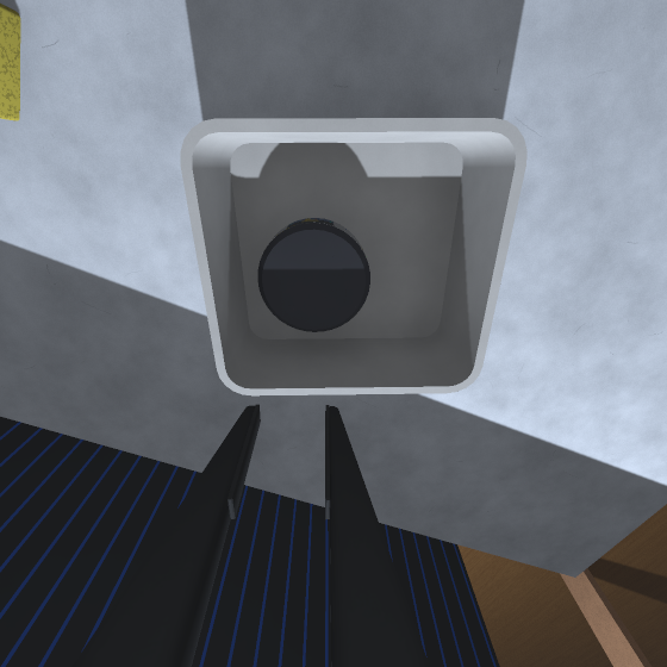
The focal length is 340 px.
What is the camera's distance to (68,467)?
54.5 cm

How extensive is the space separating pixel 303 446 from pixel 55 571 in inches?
14.61

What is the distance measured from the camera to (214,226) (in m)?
0.22

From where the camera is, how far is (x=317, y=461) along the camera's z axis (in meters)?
0.38

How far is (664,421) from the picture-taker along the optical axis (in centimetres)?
36.6

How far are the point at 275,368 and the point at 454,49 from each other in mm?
252

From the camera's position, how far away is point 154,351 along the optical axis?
319 millimetres

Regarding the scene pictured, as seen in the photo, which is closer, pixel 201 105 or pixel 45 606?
pixel 201 105

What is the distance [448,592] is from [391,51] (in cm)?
80.0

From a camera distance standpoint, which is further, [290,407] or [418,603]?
[418,603]

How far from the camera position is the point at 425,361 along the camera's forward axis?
0.28m

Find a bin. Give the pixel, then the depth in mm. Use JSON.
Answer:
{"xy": [403, 228], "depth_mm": 271}

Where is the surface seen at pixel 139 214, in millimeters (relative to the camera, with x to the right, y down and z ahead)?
(-151, -93, 267)

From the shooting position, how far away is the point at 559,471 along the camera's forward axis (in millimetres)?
396

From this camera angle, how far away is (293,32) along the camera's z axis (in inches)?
8.66

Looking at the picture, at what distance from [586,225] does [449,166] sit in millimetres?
126

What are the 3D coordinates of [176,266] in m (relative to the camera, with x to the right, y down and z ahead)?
(-0.131, -0.056, 0.285)

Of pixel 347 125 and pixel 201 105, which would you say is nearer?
pixel 347 125

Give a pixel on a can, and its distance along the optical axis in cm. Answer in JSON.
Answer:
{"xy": [313, 275], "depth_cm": 25.1}
